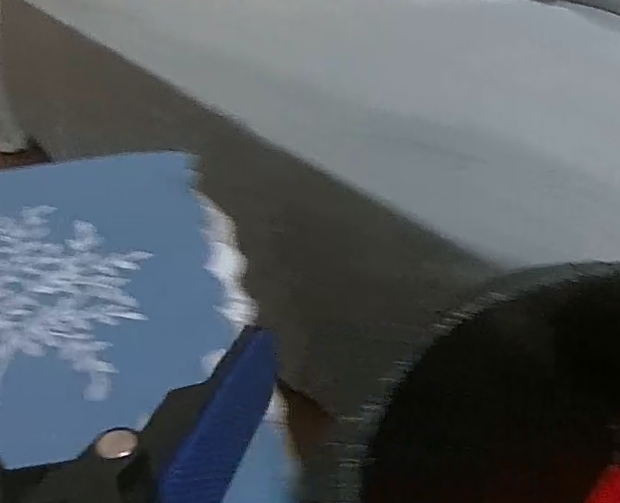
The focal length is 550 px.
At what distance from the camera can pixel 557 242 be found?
454 mm

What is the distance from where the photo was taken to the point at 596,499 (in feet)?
0.98

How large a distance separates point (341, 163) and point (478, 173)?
143mm

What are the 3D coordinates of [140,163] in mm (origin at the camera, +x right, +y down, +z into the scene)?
(-142, -66, 437)

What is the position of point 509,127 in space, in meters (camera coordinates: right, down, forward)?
(0.222, -0.138, 0.577)

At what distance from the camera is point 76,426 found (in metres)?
0.25

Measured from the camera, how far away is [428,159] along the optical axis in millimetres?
547

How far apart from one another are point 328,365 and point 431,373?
468 mm

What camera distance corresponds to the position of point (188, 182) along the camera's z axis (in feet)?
1.37

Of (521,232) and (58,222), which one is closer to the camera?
(58,222)

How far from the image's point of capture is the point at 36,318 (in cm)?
30.3

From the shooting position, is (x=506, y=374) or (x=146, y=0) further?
(x=146, y=0)

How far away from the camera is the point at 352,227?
1.877ft

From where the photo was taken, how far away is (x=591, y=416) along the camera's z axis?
1.063 ft

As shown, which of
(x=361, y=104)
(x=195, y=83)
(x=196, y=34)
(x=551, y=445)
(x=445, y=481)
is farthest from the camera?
(x=196, y=34)

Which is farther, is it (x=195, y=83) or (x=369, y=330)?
(x=195, y=83)

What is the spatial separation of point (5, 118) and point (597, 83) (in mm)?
1555

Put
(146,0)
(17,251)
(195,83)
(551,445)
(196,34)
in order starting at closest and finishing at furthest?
(551,445), (17,251), (195,83), (196,34), (146,0)

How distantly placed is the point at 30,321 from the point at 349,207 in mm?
349

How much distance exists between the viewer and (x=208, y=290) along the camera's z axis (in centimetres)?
33.9

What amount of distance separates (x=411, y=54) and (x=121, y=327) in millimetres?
633

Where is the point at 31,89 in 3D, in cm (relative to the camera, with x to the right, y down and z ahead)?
(-78.0, -38.8, 130.8)

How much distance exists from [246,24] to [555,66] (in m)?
0.52
